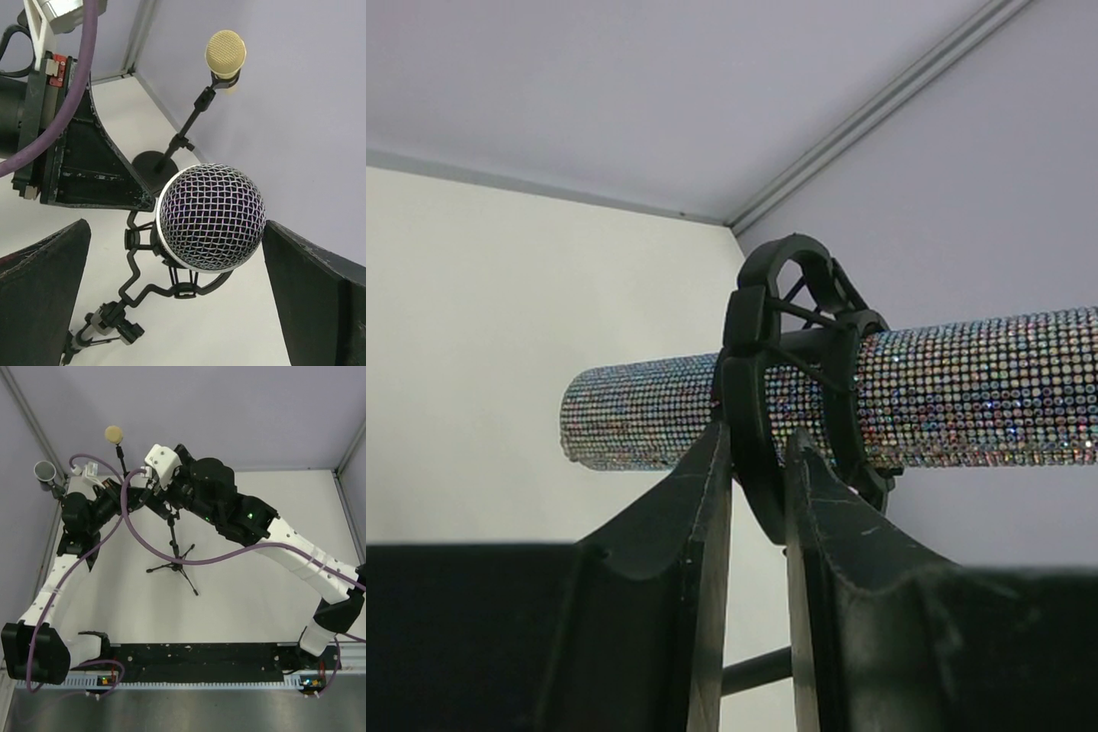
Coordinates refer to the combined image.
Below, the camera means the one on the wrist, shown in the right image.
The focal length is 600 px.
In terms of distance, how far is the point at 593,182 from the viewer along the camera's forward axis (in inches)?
29.20

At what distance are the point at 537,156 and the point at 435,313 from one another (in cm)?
24.9

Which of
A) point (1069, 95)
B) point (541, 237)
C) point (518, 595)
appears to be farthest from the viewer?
point (1069, 95)

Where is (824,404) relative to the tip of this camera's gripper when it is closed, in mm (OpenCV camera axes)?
(19, -9, 12)

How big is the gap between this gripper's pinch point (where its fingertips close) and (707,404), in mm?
33

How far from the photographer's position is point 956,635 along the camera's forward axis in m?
0.030

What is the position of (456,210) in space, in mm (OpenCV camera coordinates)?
(-255, -145, 557)

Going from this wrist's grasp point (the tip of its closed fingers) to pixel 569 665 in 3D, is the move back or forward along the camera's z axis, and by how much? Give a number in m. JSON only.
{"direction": "back", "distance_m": 0.114}

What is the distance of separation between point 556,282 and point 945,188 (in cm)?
54.9

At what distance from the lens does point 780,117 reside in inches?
31.44

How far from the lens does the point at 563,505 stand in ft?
1.608

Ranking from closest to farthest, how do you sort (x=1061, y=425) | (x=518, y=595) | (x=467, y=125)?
1. (x=518, y=595)
2. (x=1061, y=425)
3. (x=467, y=125)

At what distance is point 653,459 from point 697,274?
644 mm

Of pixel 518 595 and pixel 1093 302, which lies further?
pixel 1093 302

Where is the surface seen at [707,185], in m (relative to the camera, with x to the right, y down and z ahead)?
(-0.036, -0.264, 0.873)

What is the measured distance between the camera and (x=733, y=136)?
0.787m

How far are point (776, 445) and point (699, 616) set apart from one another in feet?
0.305

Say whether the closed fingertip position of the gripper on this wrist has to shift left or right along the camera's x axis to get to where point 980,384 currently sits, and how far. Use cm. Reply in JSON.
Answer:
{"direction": "right", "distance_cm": 5.8}

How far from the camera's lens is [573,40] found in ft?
1.754

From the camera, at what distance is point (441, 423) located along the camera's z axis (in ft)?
1.469

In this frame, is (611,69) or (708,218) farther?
(708,218)

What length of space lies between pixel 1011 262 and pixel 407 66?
0.713 meters

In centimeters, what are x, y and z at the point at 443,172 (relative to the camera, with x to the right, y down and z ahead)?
(-27.9, -18.8, 58.5)

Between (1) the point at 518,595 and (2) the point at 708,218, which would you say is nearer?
(1) the point at 518,595

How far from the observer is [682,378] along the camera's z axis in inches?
7.37

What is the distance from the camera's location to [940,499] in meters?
0.874

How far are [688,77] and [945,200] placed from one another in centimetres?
39.8
